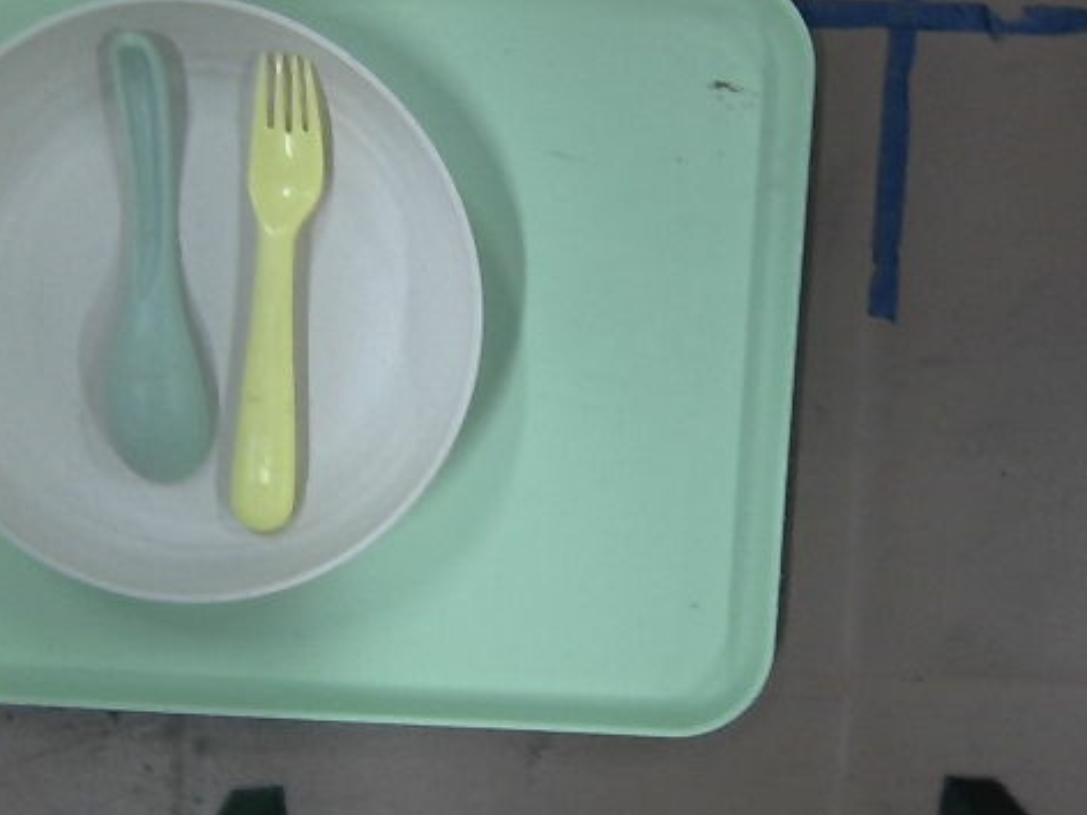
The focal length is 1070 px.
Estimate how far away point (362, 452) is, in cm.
38.1
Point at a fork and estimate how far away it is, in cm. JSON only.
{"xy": [284, 169], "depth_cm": 36.3}
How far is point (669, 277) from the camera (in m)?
0.377
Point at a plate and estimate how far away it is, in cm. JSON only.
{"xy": [3, 222], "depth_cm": 37.1}
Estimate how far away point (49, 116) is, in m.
0.365
